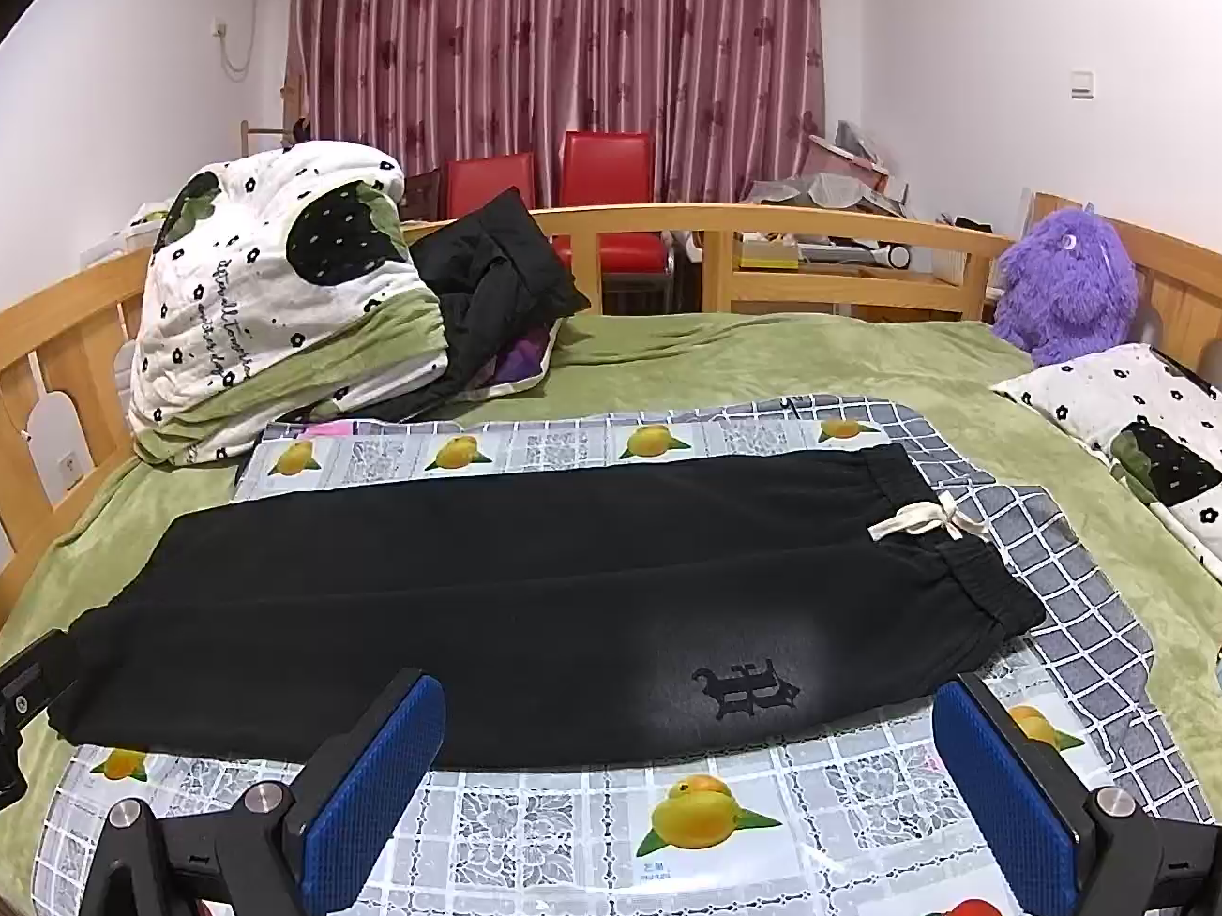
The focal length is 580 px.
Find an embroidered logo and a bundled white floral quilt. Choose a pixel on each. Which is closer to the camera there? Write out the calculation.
Embroidered logo: at (746, 686), depth: about 40.1 cm
Bundled white floral quilt: at (276, 295), depth: about 63.6 cm
Compare the depths: 40.1 < 63.6
Closer: embroidered logo
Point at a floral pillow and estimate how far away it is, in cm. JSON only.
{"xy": [1185, 473], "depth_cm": 60.7}
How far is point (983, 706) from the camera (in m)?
0.093
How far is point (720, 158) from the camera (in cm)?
217.8
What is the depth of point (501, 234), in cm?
86.6
